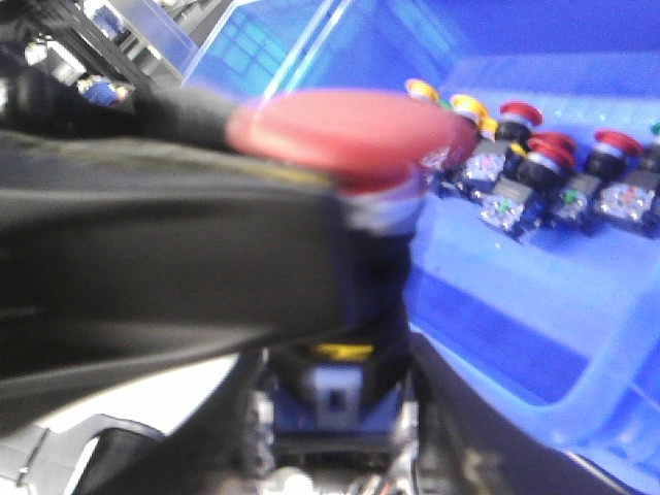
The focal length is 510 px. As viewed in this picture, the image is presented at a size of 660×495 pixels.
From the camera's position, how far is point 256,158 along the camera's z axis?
8.0 centimetres

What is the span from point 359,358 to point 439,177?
437mm

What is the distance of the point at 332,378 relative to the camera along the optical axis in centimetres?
9.5

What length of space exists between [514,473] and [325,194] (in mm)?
44

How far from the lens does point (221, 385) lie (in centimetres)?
9.2

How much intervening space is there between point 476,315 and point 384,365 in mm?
361

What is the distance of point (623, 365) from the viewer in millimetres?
182

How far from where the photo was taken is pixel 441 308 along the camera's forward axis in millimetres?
465

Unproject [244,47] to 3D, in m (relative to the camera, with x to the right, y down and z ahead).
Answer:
(-0.150, -0.344, 0.935)

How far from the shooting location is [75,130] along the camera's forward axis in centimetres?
11.3

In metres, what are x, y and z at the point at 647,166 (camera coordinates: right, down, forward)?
(0.225, -0.049, 0.360)

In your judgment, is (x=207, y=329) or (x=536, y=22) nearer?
(x=207, y=329)

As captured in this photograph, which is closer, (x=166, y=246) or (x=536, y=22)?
(x=166, y=246)

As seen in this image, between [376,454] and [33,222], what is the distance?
3.01 inches

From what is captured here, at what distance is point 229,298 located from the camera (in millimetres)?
82

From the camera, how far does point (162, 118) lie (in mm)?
103

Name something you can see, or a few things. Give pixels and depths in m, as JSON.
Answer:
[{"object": "red button", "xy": [351, 128], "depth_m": 0.079}, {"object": "blue bin", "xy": [516, 310], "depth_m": 0.410}, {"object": "blurred dark bar", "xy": [156, 268], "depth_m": 0.083}]

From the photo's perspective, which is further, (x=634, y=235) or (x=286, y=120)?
(x=634, y=235)
